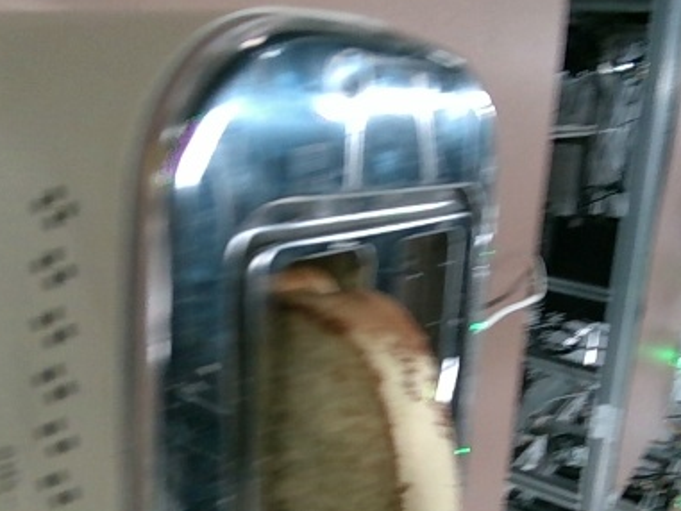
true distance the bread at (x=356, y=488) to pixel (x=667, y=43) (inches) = 49.9
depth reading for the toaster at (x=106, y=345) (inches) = 5.8
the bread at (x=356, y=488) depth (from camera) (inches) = 6.4
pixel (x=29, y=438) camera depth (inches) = 6.6
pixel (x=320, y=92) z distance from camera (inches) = 6.3
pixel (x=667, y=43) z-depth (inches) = 47.4
